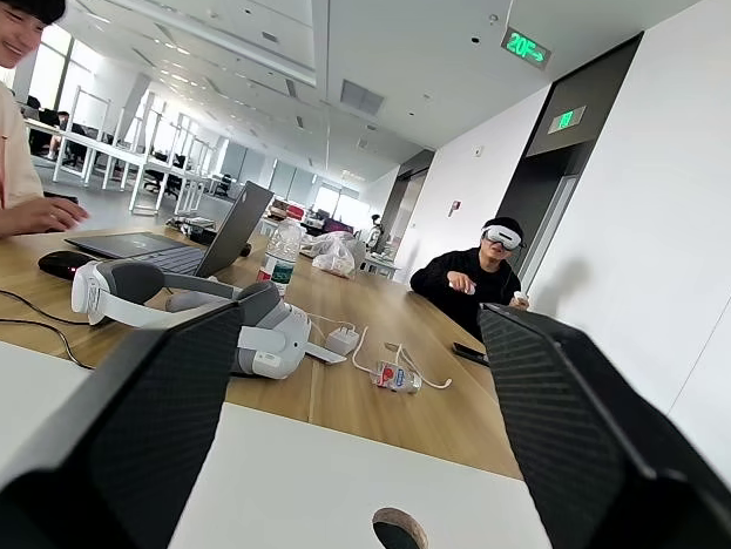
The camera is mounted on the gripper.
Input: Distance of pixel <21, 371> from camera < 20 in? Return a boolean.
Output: True
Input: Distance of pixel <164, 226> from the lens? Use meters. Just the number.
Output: 1.053
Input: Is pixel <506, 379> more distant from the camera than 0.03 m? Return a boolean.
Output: True
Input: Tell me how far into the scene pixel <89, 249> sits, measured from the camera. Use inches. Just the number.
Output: 25.8
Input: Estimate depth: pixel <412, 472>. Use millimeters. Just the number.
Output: 364
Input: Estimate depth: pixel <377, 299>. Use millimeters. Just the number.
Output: 1186
